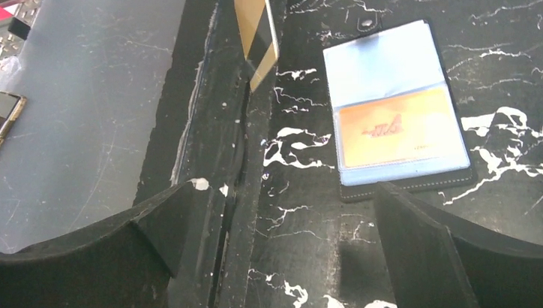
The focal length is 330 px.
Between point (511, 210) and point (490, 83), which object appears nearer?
point (511, 210)

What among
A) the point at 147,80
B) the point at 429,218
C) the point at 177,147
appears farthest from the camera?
the point at 147,80

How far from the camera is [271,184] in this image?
0.30 m

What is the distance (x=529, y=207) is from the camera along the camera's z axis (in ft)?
0.70

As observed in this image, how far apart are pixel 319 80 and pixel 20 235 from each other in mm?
428

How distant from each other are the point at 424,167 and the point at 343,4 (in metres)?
0.20

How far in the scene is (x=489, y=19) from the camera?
10.43 inches

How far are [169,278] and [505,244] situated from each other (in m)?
0.11

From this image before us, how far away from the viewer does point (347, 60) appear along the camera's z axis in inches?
11.86

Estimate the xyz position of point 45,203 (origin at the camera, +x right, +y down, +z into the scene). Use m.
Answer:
(-0.294, 0.065, 0.434)

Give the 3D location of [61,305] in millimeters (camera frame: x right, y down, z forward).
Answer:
(-41, 29, 65)

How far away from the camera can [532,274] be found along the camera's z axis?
52 mm

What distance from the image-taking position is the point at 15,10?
26.75 inches

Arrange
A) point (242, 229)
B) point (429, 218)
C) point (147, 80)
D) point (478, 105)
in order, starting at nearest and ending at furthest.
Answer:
point (429, 218) < point (478, 105) < point (242, 229) < point (147, 80)

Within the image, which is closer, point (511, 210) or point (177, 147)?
point (511, 210)

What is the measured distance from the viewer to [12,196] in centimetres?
47.2

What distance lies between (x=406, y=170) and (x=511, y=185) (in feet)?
0.23

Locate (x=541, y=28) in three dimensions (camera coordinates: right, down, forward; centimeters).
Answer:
(21.6, -10.1, 24.6)

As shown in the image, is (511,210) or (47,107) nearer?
(511,210)

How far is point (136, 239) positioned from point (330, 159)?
213 millimetres

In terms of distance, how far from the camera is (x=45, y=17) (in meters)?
0.62

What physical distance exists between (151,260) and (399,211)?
0.09m

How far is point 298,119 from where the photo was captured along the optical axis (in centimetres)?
31.5
